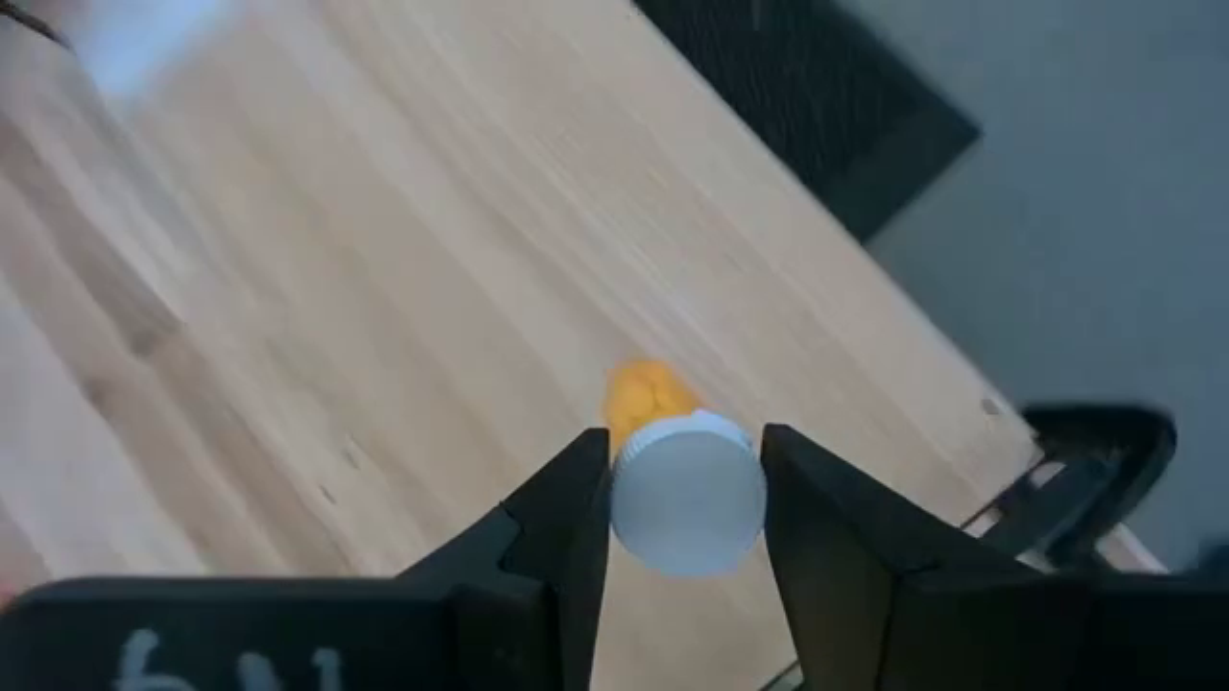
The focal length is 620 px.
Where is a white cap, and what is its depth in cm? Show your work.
Pixel: (688, 492)
Edges: (688, 415), (688, 574)
Apparent size = 574 − 415 = 159 px
Real size ≈ 2.6 cm
Distance from the camera = focal length × real size ÷ apparent size = 620 × 2.6 ÷ 159 = 10.1 cm
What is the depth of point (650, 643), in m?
0.224
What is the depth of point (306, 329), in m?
0.249
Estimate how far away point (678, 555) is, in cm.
10.0
